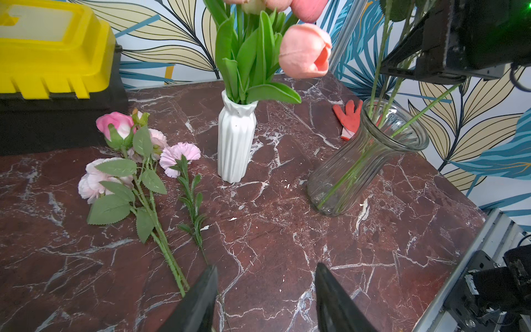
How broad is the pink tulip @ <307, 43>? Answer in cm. 4.0 centimetres
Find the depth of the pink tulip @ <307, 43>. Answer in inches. 5.2 inches
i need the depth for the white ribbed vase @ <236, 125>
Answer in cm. 27.8 centimetres
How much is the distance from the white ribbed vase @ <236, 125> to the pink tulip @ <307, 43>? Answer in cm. 16.5 centimetres
